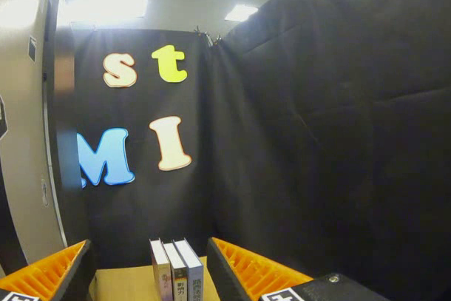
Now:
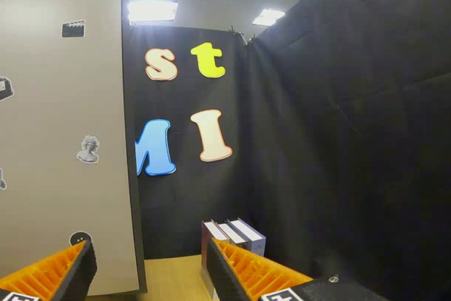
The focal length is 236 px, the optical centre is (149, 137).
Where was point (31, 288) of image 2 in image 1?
on the gripper
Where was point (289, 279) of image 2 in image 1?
on the gripper
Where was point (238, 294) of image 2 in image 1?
on the gripper
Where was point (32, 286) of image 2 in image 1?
on the gripper
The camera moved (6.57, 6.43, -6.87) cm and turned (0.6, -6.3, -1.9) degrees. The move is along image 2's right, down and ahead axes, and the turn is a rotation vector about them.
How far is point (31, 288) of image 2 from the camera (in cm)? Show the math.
Match in image 1: it moves with the camera, so can't triangulate
Depth ≈ 7.5 cm
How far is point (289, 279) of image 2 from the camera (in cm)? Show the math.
Match in image 1: it moves with the camera, so can't triangulate
Depth ≈ 7.4 cm
